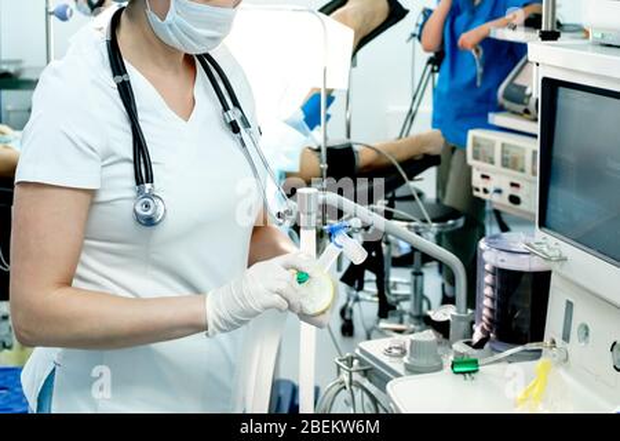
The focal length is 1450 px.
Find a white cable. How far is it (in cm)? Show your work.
Pixel: (401, 174)
Edges: (357, 141), (431, 223)
Apparent size = √((431 − 357)² + (223 − 141)²) = 110 px
True size ≈ 34.0 cm
Depth = focal length × true size / apparent size = 1450 × 34.0 / 110 = 448.2 cm
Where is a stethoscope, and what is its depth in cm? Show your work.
Pixel: (141, 152)
Edges: (108, 53), (281, 223)
Apparent size = √((281 − 108)² + (223 − 53)²) = 243 px
True size ≈ 41.2 cm
Depth = focal length × true size / apparent size = 1450 × 41.2 / 243 = 245.8 cm
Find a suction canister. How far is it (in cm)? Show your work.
Pixel: (510, 292)
Edges: (509, 233), (511, 346)
Apparent size = √((511 − 509)² + (346 − 233)²) = 113 px
True size ≈ 22.7 cm
Depth = focal length × true size / apparent size = 1450 × 22.7 / 113 = 291.3 cm
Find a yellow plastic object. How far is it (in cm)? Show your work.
Pixel: (536, 386)
Edges: (521, 407), (549, 360)
Apparent size = √((549 − 521)² + (407 − 360)²) = 55 px
True size ≈ 9.9 cm
Depth = focal length × true size / apparent size = 1450 × 9.9 / 55 = 261.0 cm
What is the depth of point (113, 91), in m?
2.48
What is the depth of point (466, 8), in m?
4.80
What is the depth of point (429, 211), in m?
4.88
